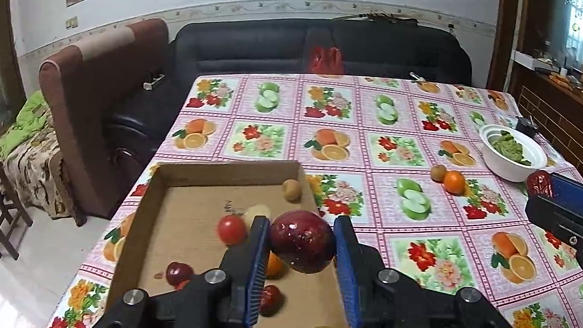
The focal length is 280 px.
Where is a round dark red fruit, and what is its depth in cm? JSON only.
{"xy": [301, 238], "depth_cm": 10.6}
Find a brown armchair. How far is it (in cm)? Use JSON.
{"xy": [81, 80], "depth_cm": 92.6}
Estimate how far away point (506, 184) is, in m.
0.39
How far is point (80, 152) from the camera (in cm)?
100.5
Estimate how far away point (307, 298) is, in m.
0.24
